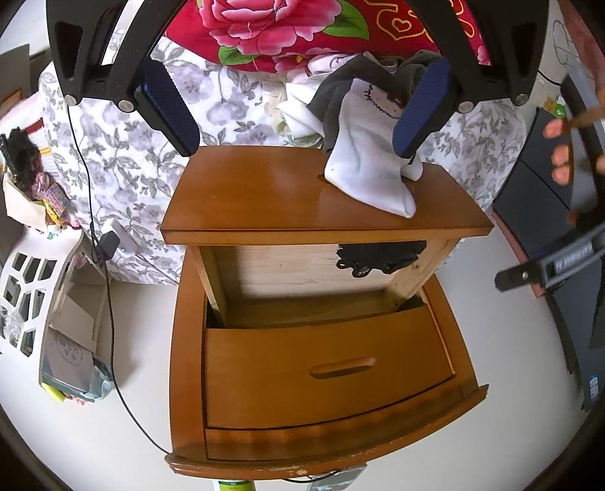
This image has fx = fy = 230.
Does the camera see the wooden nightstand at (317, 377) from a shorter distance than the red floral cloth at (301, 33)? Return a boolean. false
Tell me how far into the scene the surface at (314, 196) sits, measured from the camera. around 21.3 centimetres
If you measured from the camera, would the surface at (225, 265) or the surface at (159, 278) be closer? the surface at (225, 265)
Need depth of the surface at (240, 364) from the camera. around 26.3 centimetres
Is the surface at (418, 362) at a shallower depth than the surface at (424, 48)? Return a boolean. false
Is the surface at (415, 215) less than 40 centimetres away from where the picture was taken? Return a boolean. true
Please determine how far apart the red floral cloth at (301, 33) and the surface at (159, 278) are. around 73.5 centimetres
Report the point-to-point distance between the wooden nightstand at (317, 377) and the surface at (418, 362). around 16.4 centimetres
